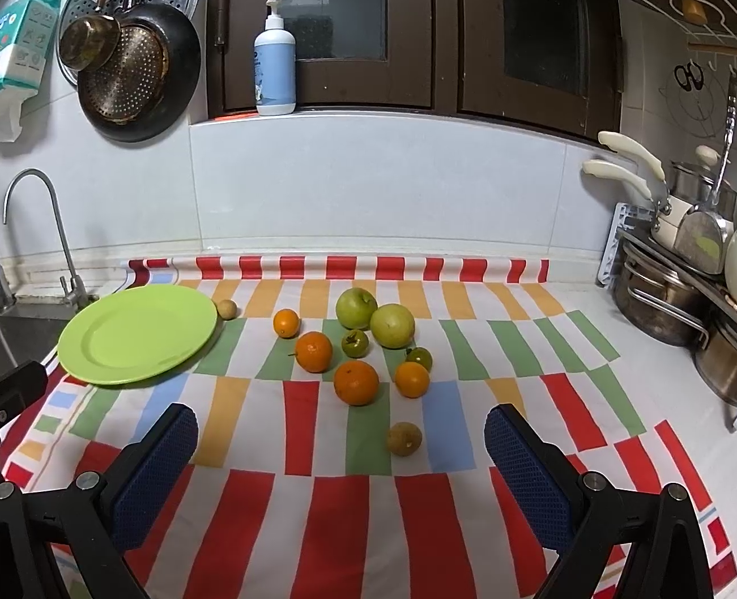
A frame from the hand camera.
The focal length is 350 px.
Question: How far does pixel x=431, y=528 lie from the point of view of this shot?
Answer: Somewhere near 21.0 centimetres.

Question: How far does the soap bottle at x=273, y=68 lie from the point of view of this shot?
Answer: Somewhere near 40.2 centimetres.

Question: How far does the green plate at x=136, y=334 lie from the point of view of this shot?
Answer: Somewhere near 37.5 centimetres.

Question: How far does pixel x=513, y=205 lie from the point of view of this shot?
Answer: Somewhere near 52.2 centimetres.

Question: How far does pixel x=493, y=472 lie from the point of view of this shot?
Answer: Somewhere near 25.2 centimetres.

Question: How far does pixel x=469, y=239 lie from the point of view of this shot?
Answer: Somewhere near 54.9 centimetres.

